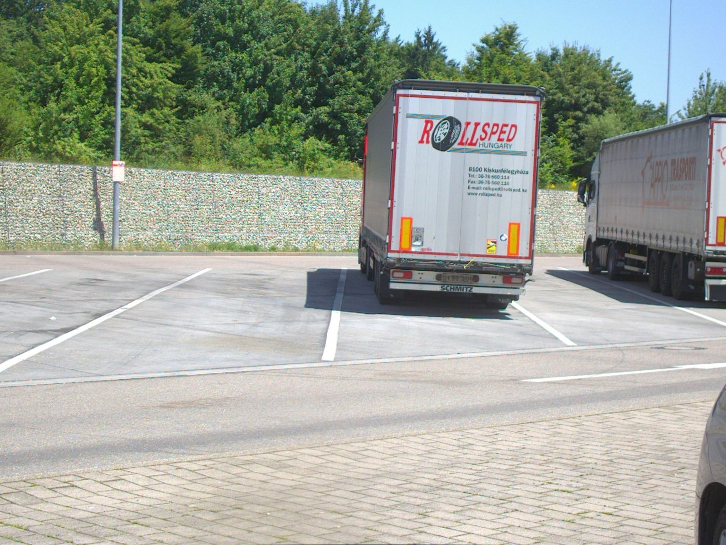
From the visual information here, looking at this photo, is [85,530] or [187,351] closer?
[85,530]

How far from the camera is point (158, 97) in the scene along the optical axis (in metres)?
53.0

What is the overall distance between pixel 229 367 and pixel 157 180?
32.6 meters

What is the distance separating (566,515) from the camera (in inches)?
318

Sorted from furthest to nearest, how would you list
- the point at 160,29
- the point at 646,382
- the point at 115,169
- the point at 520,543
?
1. the point at 160,29
2. the point at 115,169
3. the point at 646,382
4. the point at 520,543

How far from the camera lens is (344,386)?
15.7 meters

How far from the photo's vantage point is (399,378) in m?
16.8

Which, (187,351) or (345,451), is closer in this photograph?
(345,451)

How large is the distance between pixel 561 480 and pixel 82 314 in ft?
52.4

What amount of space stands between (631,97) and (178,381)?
58.6 m

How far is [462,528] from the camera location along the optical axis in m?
7.61

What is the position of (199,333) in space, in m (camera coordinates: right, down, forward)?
(-2.29, 0.85, 21.86)

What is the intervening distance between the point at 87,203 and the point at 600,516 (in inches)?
1614

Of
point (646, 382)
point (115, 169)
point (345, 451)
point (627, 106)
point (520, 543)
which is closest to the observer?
point (520, 543)

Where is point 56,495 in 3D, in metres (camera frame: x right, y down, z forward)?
(-1.57, 1.14, 8.00)

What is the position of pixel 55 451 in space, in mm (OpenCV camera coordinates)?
(-2086, 1203, 10551)

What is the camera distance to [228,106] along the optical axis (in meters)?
53.9

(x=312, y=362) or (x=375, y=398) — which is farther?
(x=312, y=362)

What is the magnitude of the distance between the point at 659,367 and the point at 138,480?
11093 mm

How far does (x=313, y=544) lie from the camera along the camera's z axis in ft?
23.3

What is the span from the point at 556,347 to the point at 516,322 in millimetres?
4265

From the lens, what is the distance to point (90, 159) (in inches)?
1988

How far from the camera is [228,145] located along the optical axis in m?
54.6
